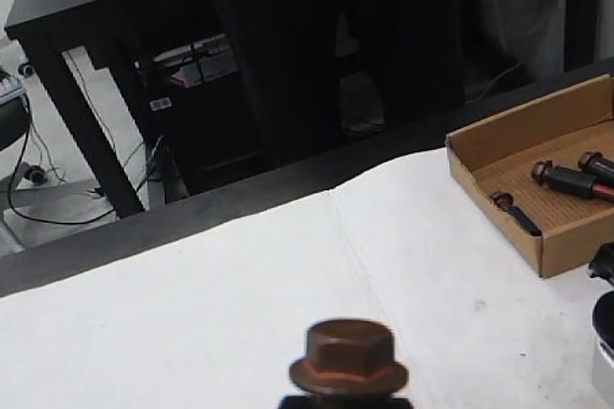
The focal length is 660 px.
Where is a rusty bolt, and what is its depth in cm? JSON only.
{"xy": [350, 361], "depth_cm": 10.9}
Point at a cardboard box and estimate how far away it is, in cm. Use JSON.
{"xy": [607, 114], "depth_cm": 56.6}
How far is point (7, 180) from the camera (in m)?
1.97
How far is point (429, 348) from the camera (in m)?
0.43
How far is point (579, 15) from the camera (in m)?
1.43
